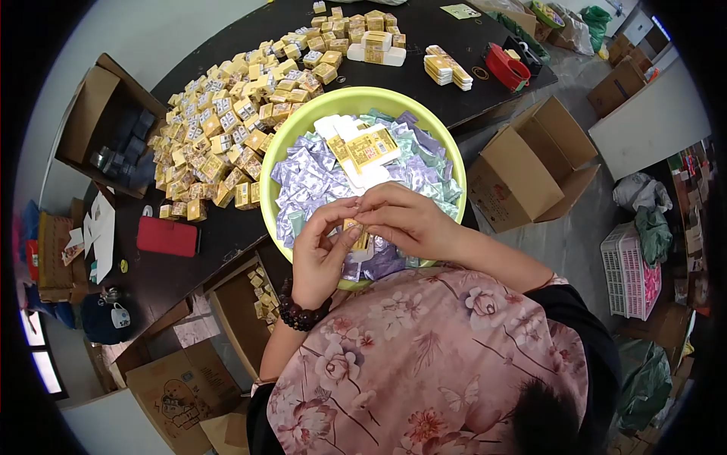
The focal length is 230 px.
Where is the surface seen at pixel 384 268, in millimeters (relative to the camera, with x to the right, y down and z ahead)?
(26, 59, 380)

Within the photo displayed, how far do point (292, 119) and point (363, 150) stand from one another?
0.136m

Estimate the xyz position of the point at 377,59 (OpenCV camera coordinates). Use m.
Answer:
(0.022, -0.467, 0.502)

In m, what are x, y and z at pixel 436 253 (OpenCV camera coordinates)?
(0.074, 0.023, 0.250)

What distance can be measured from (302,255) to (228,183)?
0.340 m

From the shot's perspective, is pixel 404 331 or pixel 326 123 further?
pixel 326 123

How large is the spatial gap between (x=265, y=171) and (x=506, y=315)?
406 millimetres

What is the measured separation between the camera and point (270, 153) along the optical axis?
1.179 feet

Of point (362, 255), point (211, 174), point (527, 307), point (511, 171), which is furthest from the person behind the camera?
point (511, 171)

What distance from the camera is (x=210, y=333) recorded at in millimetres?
1072

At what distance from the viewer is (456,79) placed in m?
0.469

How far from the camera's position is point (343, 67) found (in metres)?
0.540

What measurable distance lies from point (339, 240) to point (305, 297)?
0.262 feet

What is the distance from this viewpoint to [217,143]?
42.8cm

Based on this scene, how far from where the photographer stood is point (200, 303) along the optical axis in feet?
3.569

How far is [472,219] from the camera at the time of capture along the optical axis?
560mm

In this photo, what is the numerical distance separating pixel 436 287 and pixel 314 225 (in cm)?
15.4

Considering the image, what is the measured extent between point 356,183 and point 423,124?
0.172 metres

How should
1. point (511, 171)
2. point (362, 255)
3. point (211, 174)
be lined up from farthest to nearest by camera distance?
point (511, 171) → point (211, 174) → point (362, 255)

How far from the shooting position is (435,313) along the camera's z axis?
8.72 inches

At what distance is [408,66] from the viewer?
1.682ft

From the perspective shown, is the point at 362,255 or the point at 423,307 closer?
the point at 423,307

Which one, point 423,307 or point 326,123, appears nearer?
point 423,307
